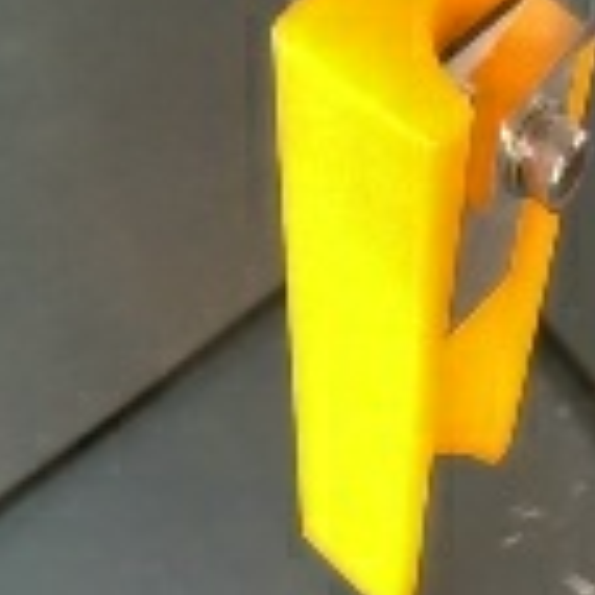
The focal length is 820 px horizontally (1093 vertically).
From the lens, the point at (x=127, y=477) is about 0.279 m away.
The segment joining the point at (x=383, y=503) and the point at (x=268, y=315) has a length of 0.144 m.
The Euclidean distance from the point at (x=336, y=258) to the point at (x=493, y=315) measures 0.045 m.
Seen from the camera, the point at (x=493, y=315) lies further off than the point at (x=336, y=258) by about 0.028 m.
The segment joining the point at (x=414, y=153) and the point at (x=127, y=477) has a length of 0.186 m.
